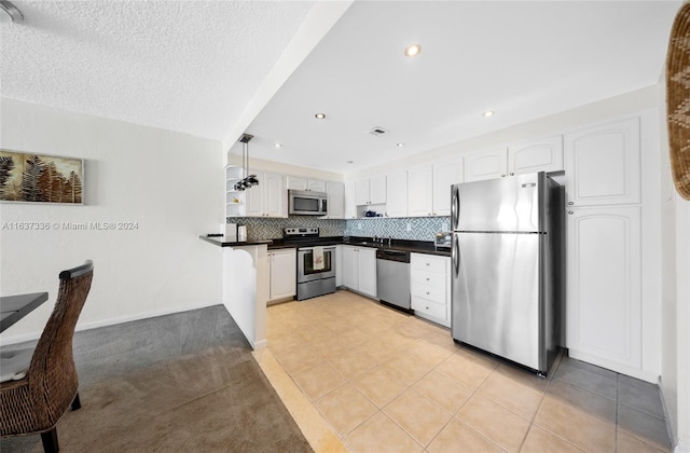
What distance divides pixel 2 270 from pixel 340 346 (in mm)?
3531

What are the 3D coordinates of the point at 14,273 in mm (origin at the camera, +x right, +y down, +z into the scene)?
(-3432, 487, 2361)

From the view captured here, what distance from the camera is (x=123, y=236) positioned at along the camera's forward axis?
2867mm

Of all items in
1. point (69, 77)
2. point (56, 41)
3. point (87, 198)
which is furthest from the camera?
point (87, 198)

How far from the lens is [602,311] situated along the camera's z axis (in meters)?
1.93

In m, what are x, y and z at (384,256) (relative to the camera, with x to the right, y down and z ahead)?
(0.60, 0.46, 3.49)

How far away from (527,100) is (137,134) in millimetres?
4406

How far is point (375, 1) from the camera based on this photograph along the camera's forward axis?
1.12 meters

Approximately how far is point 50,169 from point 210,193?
1.54 metres

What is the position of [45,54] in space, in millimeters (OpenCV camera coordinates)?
(-2304, -1324, 1751)

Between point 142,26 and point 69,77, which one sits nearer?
point 142,26

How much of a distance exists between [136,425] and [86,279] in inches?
37.5

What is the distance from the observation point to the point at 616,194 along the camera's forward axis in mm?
1890

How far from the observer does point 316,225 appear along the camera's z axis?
4.67m

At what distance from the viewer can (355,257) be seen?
13.1 ft

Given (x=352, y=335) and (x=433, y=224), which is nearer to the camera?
(x=352, y=335)

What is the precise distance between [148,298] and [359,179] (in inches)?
147

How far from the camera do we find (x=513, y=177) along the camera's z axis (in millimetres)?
1986

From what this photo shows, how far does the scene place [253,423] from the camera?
144 centimetres

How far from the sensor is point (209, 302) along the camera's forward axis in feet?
11.4

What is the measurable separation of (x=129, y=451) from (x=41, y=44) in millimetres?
2789

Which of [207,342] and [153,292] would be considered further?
[153,292]

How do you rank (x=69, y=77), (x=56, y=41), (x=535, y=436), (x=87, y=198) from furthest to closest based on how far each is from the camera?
(x=87, y=198), (x=69, y=77), (x=56, y=41), (x=535, y=436)
